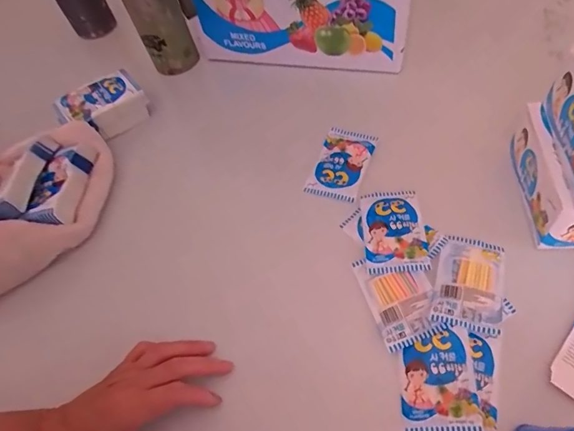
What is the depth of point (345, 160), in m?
0.51
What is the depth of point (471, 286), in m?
0.41
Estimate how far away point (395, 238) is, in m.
0.45
